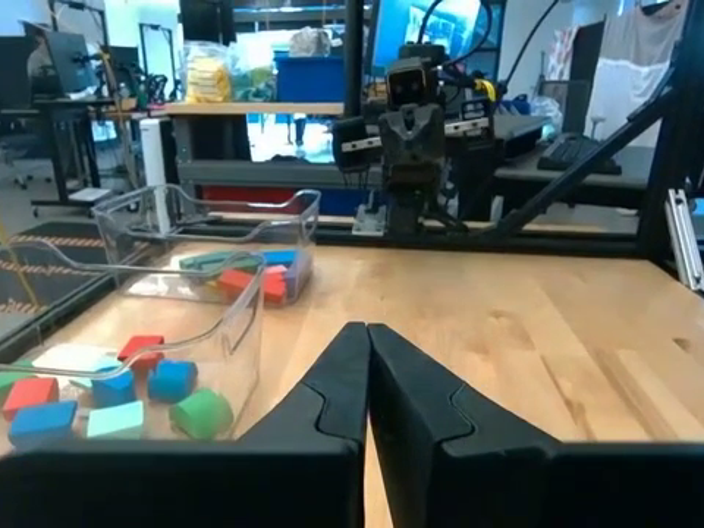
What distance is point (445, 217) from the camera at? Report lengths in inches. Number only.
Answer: 29.9
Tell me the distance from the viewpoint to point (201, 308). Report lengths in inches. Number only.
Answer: 20.8
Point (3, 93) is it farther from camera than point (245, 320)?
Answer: yes
